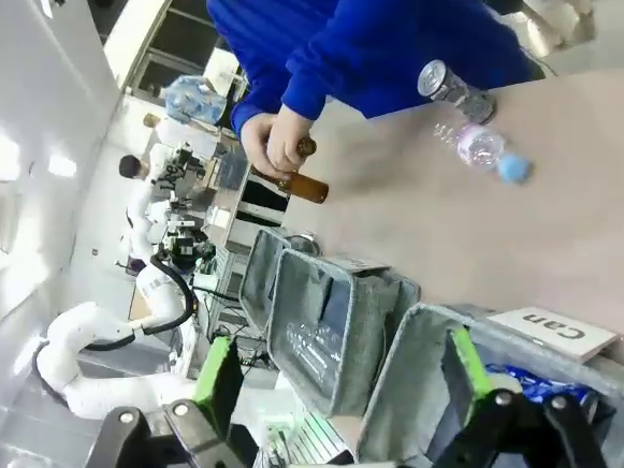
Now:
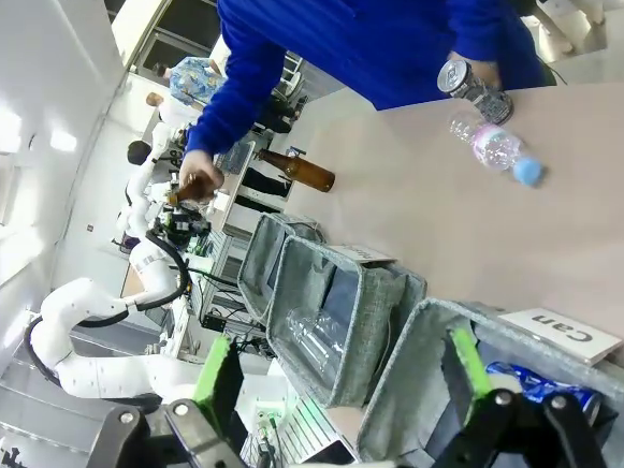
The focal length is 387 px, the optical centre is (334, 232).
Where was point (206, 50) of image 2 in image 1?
[200, 69]
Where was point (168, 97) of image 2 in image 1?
[164, 117]
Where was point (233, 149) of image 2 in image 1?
[231, 166]
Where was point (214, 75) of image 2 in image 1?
[209, 93]
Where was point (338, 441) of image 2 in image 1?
[346, 451]
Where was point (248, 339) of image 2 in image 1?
[257, 355]
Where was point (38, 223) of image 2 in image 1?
[42, 250]
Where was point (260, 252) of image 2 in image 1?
[260, 267]
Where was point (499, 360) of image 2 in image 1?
[493, 361]
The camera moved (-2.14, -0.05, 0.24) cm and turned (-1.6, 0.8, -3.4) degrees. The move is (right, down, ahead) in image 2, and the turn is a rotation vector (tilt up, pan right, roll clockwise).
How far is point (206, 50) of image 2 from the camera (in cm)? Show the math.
Same point in image 1: (200, 69)
Lens distortion: too large to triangulate
Depth ≈ 521.0 cm
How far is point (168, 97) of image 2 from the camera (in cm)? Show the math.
Same point in image 1: (164, 117)
Lens distortion: too large to triangulate
Depth ≈ 436.3 cm
